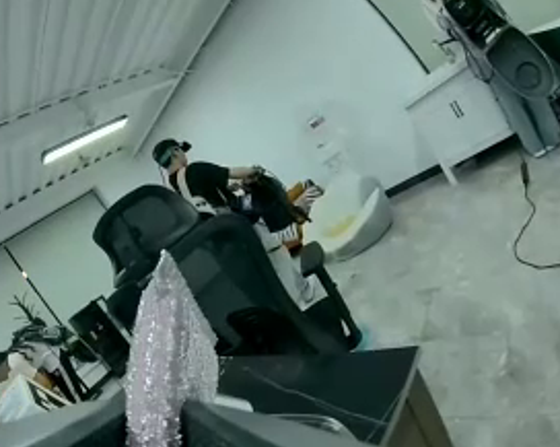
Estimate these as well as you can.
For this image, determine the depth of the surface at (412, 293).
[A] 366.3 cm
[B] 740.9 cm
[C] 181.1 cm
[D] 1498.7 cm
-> C
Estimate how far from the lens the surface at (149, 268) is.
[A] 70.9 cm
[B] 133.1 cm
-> A
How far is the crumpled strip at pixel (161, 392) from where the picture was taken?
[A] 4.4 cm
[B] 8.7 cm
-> B
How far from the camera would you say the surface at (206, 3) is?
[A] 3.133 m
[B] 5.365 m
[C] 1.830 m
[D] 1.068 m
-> A
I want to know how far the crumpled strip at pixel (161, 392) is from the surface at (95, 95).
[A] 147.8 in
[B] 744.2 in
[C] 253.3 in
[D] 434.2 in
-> A
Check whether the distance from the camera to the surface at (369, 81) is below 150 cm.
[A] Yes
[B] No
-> B
